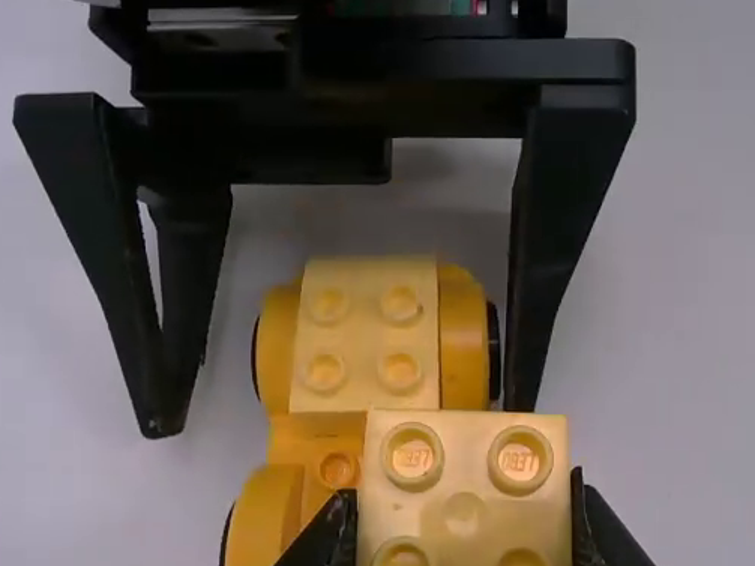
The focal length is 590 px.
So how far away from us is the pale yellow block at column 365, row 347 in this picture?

around 5.0 in

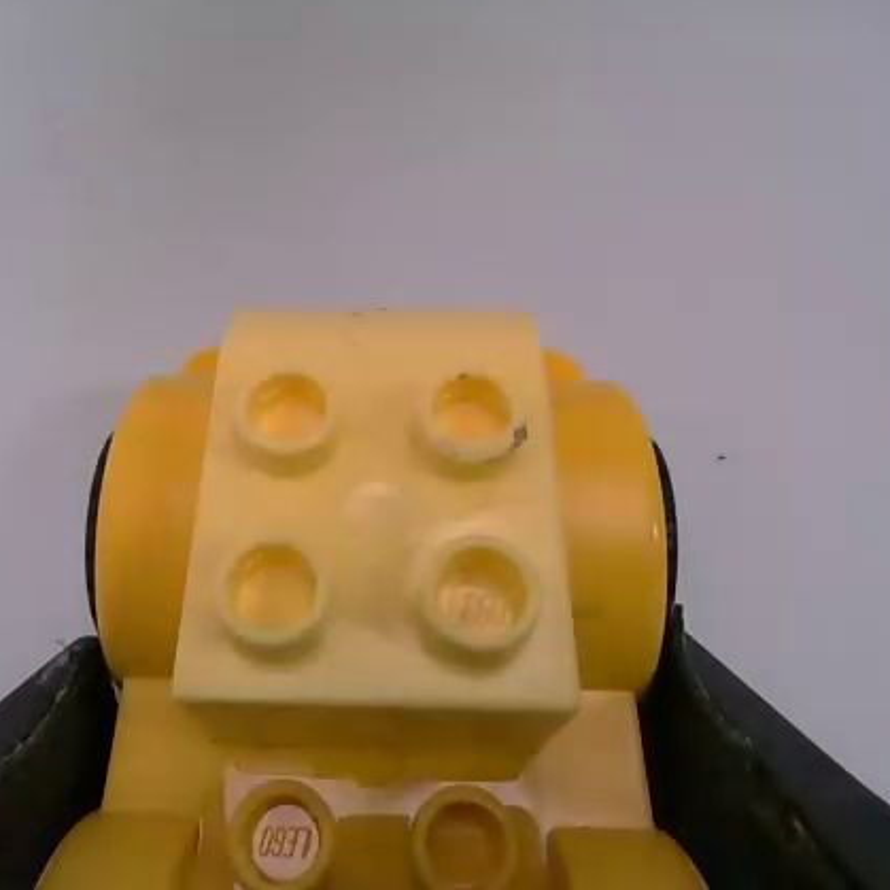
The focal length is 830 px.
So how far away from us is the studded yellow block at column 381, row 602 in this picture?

around 2.8 in

